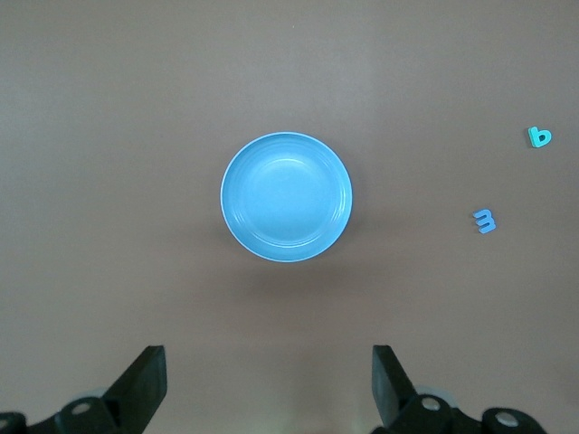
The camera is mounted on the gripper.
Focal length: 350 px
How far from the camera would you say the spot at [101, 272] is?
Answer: 58.9 centimeters
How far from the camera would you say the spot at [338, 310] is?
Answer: 58.9 centimeters
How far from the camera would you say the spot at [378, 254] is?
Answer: 56.6 centimeters
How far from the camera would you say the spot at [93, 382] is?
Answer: 63.6 centimeters
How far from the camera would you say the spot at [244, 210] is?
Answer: 54.7 centimeters
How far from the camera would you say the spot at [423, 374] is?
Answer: 61.0 centimeters
